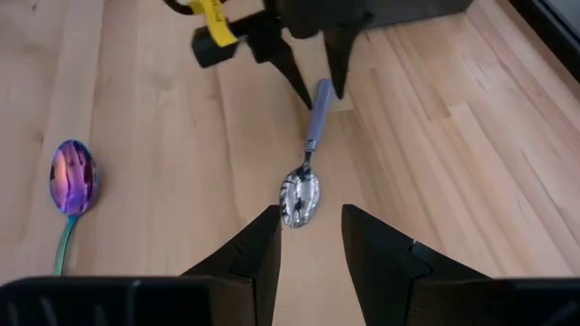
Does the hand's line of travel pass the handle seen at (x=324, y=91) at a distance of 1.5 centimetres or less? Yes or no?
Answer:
no
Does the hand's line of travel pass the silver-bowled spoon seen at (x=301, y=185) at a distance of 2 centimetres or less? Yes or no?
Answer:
no
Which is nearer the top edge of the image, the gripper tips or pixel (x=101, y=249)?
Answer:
The gripper tips are nearer the top of the image than pixel (x=101, y=249).
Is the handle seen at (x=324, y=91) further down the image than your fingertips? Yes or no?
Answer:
No.
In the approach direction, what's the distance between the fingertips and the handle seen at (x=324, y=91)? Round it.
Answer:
Something like 23 centimetres.
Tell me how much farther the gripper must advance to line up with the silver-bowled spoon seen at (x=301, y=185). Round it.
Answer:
The silver-bowled spoon seen at (x=301, y=185) is 15 centimetres ahead.
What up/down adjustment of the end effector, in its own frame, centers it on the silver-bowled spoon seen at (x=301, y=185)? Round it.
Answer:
The up/down move of the end effector in its own frame that lines it up with the silver-bowled spoon seen at (x=301, y=185) is 5 centimetres down.
